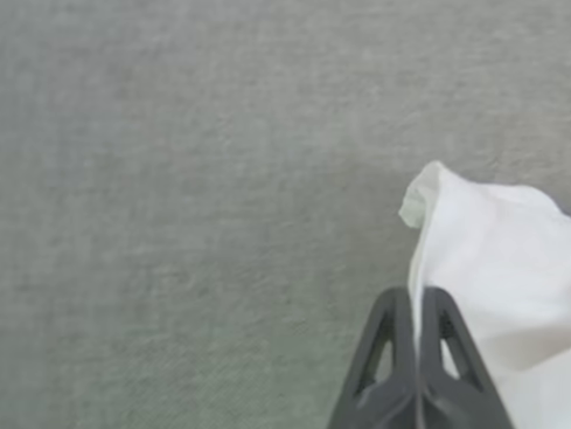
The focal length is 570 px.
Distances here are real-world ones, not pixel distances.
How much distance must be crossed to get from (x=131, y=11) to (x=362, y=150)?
90mm

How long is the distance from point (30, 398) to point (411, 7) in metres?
0.169

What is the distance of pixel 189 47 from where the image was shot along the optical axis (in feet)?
0.652

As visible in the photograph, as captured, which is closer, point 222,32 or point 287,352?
point 287,352

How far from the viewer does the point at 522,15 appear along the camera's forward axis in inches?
8.13

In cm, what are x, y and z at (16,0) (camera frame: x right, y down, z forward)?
(-8.5, -6.9, 20.7)

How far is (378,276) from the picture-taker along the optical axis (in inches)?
6.52

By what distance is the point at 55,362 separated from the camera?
161 millimetres

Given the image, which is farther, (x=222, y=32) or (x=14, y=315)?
(x=222, y=32)

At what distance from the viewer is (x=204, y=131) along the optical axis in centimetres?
18.6

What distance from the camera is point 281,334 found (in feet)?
0.528

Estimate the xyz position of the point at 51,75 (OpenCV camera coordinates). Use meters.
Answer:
(-0.069, -0.042, 0.194)

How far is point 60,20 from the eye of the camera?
0.203m

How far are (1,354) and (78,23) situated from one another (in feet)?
0.342

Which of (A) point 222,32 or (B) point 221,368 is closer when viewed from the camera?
(B) point 221,368

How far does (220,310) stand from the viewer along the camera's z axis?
16.4cm

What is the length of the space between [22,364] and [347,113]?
113 millimetres

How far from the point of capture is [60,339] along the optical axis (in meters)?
0.163

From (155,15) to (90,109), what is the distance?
0.040m

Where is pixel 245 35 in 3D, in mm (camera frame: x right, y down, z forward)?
(-13, -60, 201)

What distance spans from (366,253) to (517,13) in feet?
0.378
